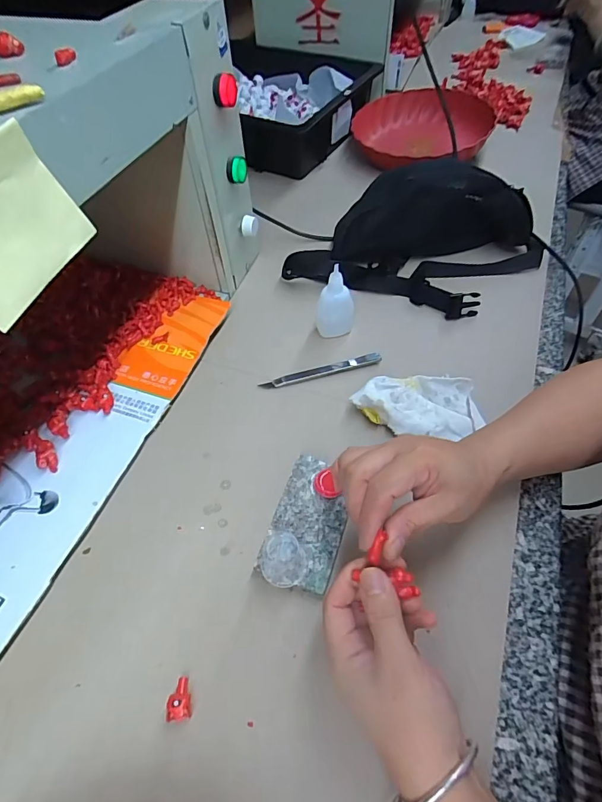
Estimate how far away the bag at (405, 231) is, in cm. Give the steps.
Opposite edges: (283, 278), (543, 246)
Physical size ≈ 34.8 cm
Size in the image = √((543 - 283)² + (278 - 246)²) = 262 px
Focal length ≈ 430 px
Distance from the camera = focal length × physical size / size in the image = 430 × 34.8 / 262 = 57.1 cm
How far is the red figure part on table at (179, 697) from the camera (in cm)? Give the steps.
Opposite edges: (180, 677), (180, 722)
Physical size ≈ 3.3 cm
Size in the image = 722 - 677 = 45 px
Distance from the camera = focal length × physical size / size in the image = 430 × 3.3 / 45 = 31.5 cm
